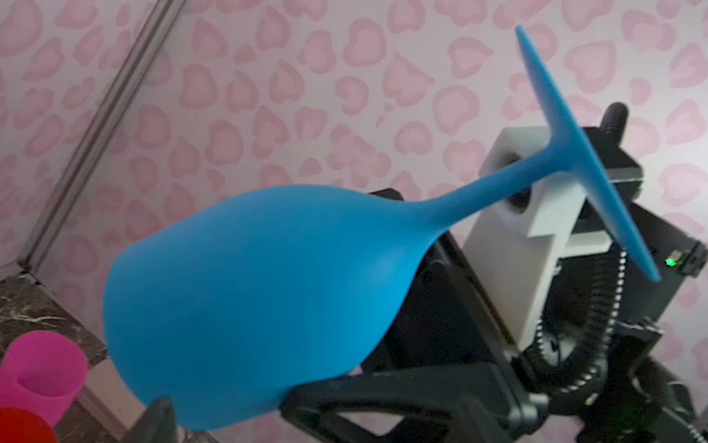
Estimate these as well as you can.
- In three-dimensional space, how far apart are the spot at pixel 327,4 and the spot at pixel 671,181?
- 56.9 centimetres
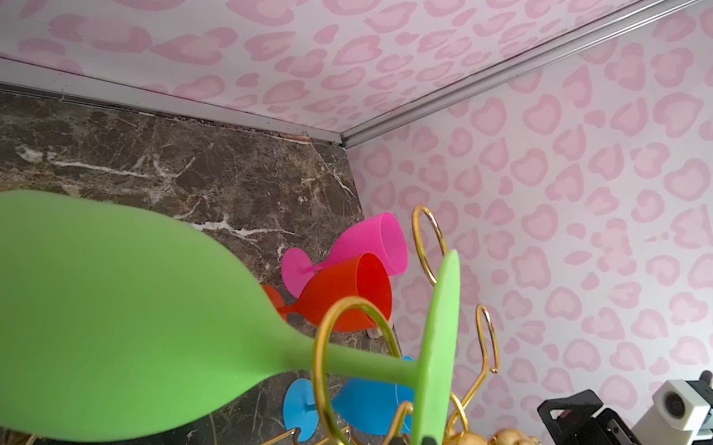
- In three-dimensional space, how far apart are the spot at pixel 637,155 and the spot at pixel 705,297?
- 28.5 centimetres
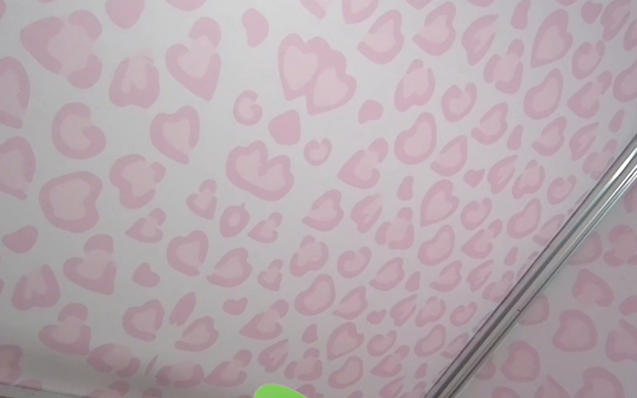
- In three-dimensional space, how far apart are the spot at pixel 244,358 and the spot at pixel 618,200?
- 70.9 centimetres
